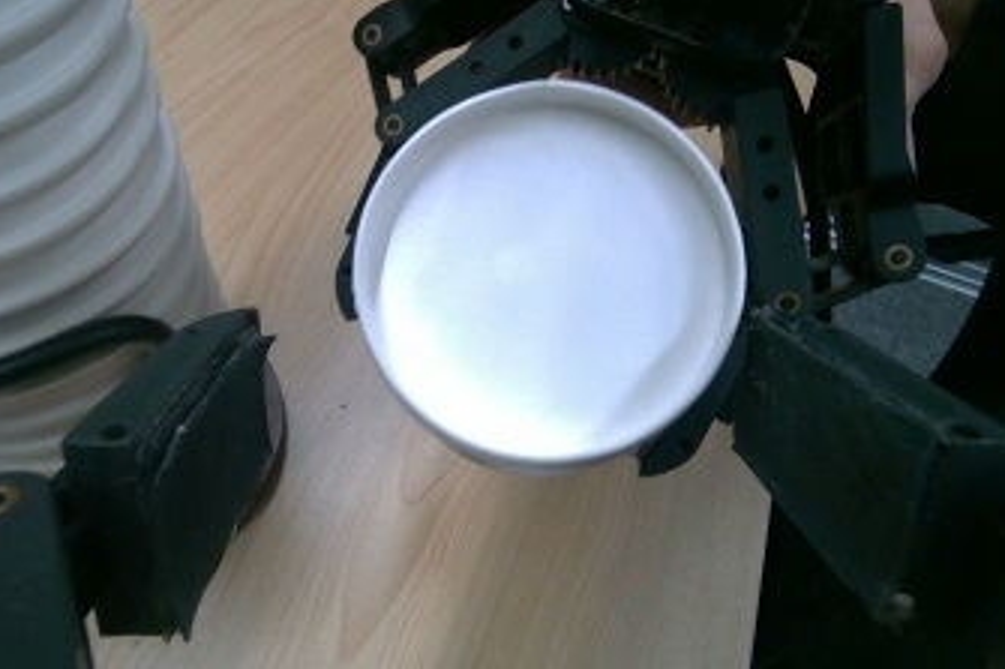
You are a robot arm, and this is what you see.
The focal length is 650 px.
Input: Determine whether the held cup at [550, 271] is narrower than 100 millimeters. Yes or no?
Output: Yes
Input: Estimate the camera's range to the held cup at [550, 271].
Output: Its depth is about 107 millimeters.
